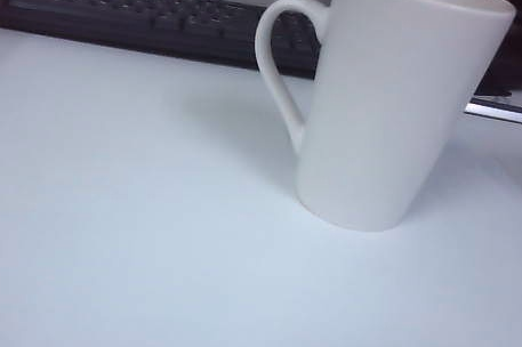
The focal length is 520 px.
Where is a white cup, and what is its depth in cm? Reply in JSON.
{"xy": [411, 37], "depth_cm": 22.5}
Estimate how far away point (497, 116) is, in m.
0.48
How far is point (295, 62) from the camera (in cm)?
45.1
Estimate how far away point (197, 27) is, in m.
0.44
